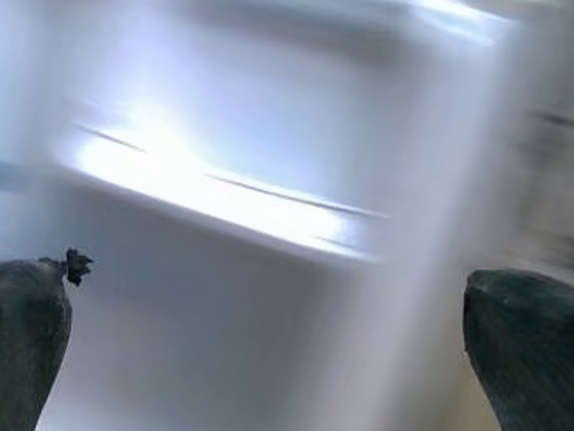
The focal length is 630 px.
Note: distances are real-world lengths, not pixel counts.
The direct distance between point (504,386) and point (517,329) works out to 0.4 inches.
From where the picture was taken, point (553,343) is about 3.1 inches away.
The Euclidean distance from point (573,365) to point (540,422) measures 0.4 inches.
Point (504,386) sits 3.6 inches from the camera.
